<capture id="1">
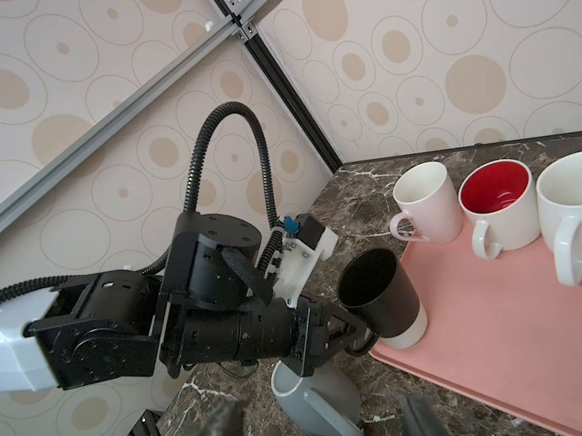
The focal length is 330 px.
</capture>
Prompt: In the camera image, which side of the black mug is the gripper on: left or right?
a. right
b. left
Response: b

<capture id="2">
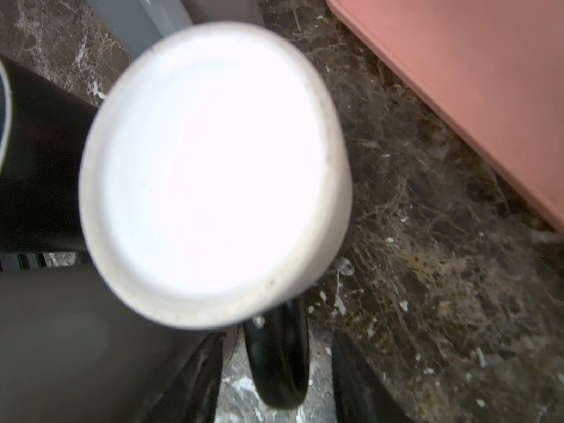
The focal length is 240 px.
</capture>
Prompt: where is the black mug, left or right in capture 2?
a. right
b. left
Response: b

